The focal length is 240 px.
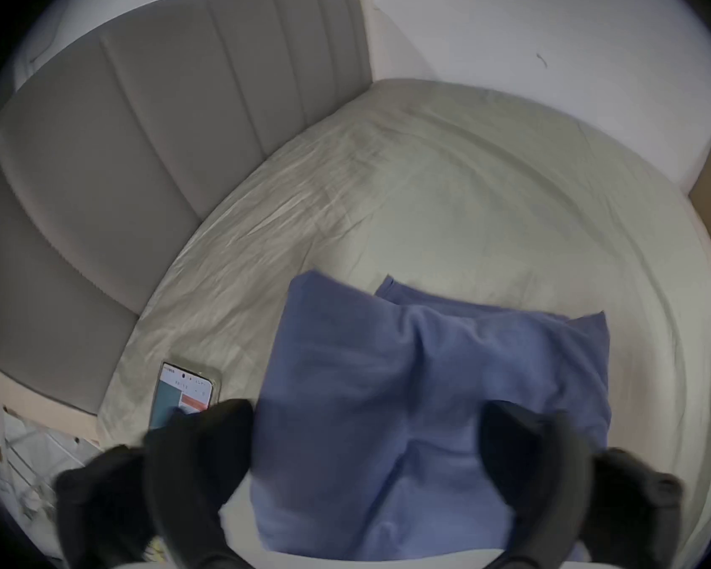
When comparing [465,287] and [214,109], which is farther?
[214,109]

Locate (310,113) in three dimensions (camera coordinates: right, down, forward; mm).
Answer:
(-102, -367, 427)

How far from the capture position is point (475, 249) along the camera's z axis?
20.0 cm

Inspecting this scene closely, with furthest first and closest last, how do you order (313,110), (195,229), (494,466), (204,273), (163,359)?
(313,110) > (195,229) > (204,273) > (163,359) > (494,466)

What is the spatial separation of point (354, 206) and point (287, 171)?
5.68 inches

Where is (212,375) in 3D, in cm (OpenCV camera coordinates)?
(-12.1, 7.5, 16.9)

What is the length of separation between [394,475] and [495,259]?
0.19 m

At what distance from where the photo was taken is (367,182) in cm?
27.0

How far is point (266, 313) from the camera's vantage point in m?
0.20

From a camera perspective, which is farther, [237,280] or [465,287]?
[237,280]

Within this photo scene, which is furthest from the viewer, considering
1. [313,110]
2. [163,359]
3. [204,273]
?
[313,110]

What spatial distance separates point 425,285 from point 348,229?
0.10 metres

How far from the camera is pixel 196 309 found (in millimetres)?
210

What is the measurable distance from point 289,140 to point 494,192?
37.8 cm

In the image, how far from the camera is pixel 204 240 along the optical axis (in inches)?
10.47

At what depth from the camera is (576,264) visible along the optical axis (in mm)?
174

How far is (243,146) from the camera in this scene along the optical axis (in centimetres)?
31.8

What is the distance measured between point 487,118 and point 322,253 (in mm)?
458

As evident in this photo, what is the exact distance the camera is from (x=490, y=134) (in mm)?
322

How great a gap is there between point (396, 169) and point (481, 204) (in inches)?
4.57

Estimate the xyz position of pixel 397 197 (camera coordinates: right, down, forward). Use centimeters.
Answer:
(4.5, -9.6, 24.9)

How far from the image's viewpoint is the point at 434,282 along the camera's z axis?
189 mm

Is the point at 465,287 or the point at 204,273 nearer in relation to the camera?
the point at 465,287
